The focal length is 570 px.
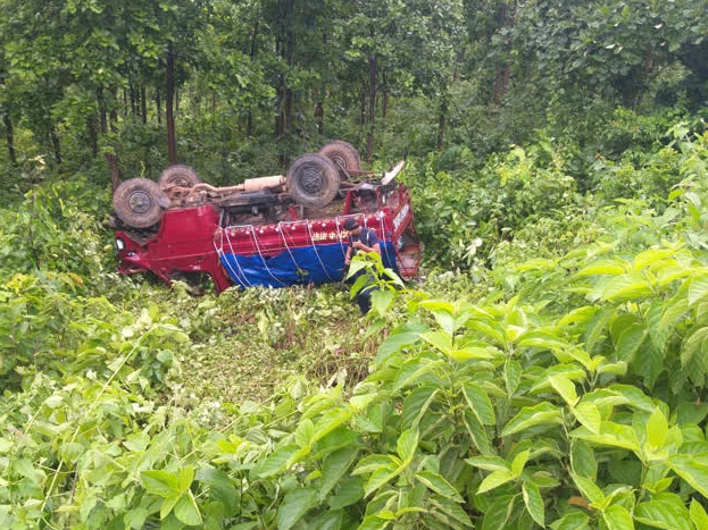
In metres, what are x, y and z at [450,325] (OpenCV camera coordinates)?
(0.29, 0.18, 1.70)

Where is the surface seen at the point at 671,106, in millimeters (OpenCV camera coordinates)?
(5248, -2638, 9521)

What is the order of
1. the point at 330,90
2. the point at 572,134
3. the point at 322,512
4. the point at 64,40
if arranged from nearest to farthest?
the point at 322,512, the point at 64,40, the point at 572,134, the point at 330,90

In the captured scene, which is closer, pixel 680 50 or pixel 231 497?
pixel 231 497

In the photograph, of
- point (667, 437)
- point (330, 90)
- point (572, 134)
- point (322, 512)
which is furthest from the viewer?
point (330, 90)

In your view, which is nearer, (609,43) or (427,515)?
(427,515)

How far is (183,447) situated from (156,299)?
5.87 m

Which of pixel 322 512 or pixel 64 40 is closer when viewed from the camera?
pixel 322 512

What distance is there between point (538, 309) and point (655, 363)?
0.61 meters

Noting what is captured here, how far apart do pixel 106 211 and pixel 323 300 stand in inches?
167

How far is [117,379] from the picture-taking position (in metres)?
4.15

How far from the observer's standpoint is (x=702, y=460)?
1.38 m

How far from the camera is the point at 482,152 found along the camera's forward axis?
1148 centimetres

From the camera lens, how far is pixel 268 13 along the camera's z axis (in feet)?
35.1

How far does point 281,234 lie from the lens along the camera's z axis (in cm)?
738

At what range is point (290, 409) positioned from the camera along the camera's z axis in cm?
241

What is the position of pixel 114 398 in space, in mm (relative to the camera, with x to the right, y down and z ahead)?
(-1325, 740, 3114)

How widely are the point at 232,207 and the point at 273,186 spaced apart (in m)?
0.64

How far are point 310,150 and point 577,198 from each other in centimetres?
546

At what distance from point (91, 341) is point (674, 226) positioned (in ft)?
14.7

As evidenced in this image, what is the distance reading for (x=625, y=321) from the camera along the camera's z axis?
5.96 feet

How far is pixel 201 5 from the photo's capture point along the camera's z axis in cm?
953

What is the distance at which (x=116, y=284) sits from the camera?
300 inches
